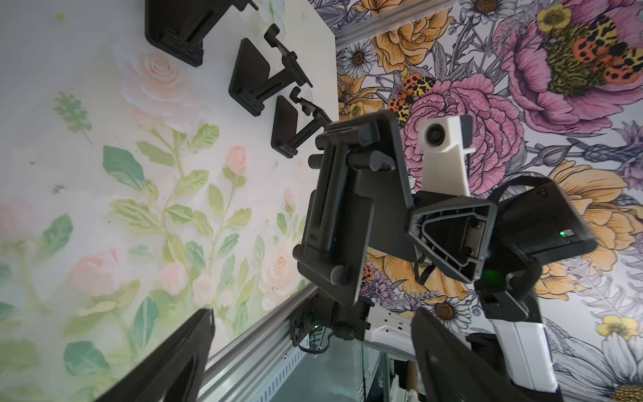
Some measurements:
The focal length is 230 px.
**How far must the jaws travel forward to reach the level of the black plastic phone stand near (x=253, y=95)?**
Approximately 35.7 centimeters.

**Along the gripper frame's vertical axis, how far is the black plastic phone stand near (x=253, y=95) from where the gripper points?**
5.5 centimeters up.

**What lateral correction lines the TCP up with the black plastic phone stand near (x=253, y=95)?**
10.6 centimeters to the left.

